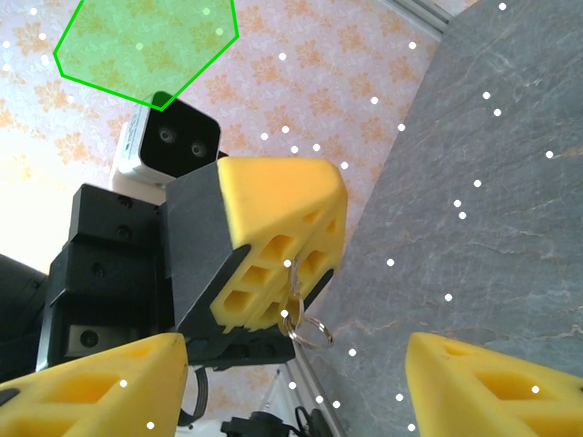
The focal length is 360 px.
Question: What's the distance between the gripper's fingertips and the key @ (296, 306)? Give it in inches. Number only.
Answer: 1.6

